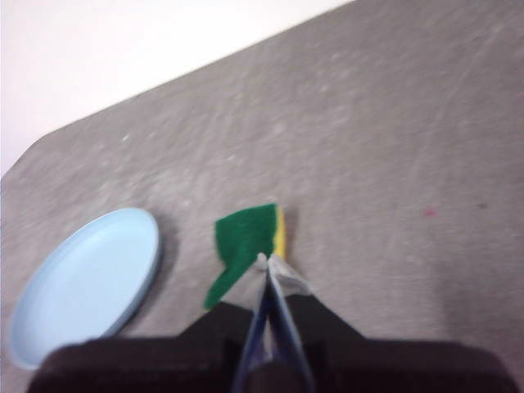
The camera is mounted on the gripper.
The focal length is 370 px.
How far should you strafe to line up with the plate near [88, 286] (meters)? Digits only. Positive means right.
-0.21

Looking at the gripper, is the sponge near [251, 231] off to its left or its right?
left

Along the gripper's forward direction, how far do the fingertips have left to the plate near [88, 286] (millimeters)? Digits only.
244

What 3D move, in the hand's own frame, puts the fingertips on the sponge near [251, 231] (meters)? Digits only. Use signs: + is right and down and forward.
[-0.01, 0.08, 0.18]

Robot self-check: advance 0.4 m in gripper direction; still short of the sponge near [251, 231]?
no

